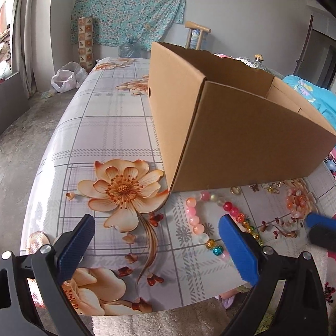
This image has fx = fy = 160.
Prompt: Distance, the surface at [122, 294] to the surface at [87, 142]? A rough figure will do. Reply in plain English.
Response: In the real scene, the surface at [122, 294] and the surface at [87, 142] are separated by 174 millimeters, point to point.

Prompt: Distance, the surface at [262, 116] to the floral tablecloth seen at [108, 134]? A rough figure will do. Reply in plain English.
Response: In the real scene, the surface at [262, 116] and the floral tablecloth seen at [108, 134] are separated by 181 millimeters, point to point.

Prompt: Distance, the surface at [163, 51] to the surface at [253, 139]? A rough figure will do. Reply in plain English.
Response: In the real scene, the surface at [163, 51] and the surface at [253, 139] are separated by 132 millimeters, point to point.

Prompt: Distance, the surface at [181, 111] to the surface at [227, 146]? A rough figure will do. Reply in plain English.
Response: In the real scene, the surface at [181, 111] and the surface at [227, 146] are separated by 43 millimeters, point to point.

